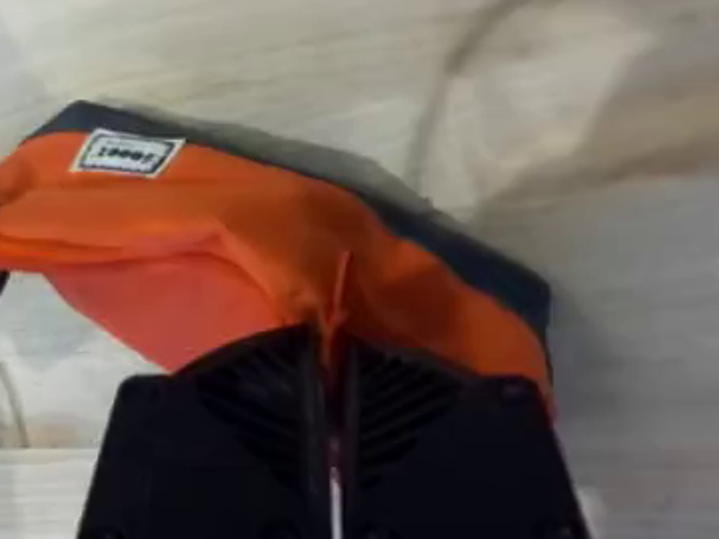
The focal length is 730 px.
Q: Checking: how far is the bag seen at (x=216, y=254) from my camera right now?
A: It's roughly 22 cm from the lens.
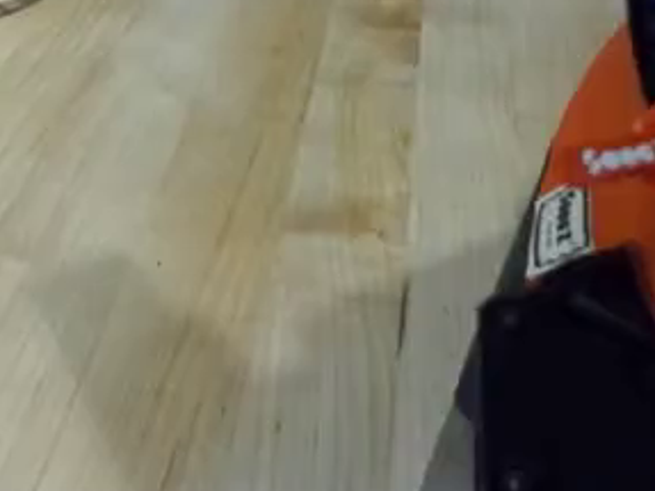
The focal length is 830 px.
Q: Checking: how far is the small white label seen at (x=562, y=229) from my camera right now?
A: It's roughly 21 cm from the lens.
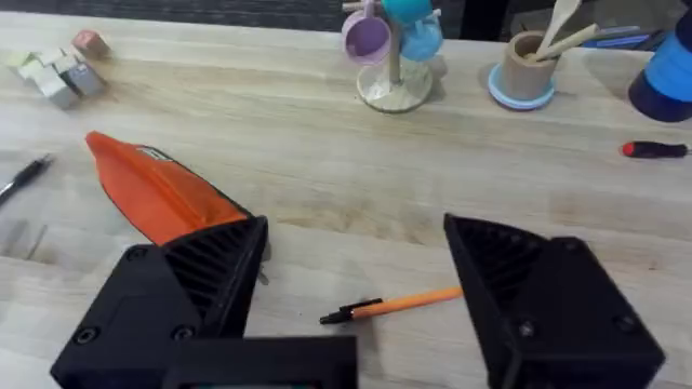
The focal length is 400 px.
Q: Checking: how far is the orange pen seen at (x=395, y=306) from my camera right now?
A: It's roughly 39 cm from the lens.
